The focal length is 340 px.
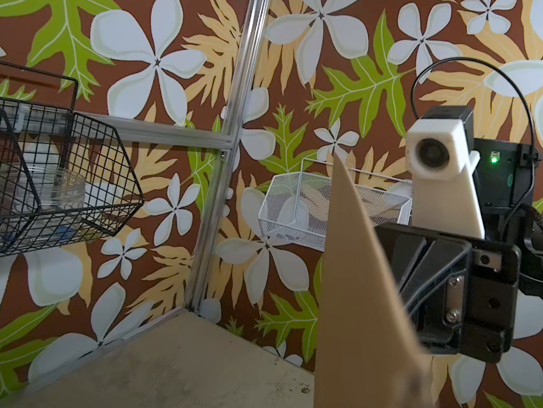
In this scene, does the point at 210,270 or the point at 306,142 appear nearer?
the point at 306,142

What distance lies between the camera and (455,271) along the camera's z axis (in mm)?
191

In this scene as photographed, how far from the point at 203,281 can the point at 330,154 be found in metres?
0.434

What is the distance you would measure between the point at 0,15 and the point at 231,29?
0.397 meters

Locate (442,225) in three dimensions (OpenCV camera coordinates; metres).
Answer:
(0.123, 0.015, 0.229)

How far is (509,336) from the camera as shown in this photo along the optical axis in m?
0.197

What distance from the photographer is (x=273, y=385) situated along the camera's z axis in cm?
68.4

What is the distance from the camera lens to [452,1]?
56.9 centimetres

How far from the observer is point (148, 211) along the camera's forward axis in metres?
0.734

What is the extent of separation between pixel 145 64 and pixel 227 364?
527 mm

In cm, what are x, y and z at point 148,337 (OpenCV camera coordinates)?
(-22.1, 23.6, 75.1)

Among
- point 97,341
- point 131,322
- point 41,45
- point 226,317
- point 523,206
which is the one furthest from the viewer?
point 226,317

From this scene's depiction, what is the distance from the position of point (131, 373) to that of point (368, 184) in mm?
519

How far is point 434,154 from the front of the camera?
0.199m

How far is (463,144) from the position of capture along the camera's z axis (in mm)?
194

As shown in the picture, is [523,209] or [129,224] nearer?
[523,209]

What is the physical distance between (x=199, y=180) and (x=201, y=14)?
318 mm

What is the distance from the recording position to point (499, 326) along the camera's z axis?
0.650 feet

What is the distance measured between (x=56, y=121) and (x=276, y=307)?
536 mm

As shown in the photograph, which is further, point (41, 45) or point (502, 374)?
point (502, 374)

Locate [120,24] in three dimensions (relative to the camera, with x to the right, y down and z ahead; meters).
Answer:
(-0.211, -0.248, 0.562)

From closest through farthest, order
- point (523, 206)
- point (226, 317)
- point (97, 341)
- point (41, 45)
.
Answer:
point (523, 206), point (41, 45), point (97, 341), point (226, 317)

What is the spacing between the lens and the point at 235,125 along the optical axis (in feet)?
2.729
